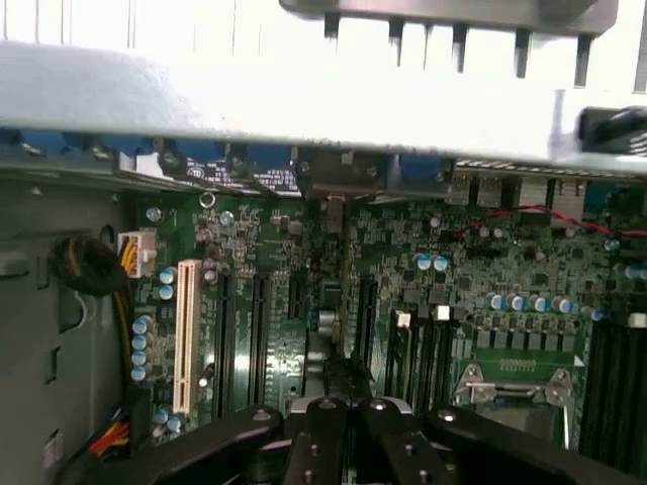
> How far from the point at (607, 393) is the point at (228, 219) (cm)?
25.2 centimetres
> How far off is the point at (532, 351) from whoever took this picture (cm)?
23.9 centimetres
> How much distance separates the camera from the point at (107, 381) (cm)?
21.8 centimetres
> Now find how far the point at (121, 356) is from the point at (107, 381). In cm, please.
1.7 centimetres
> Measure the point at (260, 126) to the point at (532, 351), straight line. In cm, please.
22.9 centimetres
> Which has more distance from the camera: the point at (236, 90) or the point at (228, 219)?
The point at (228, 219)
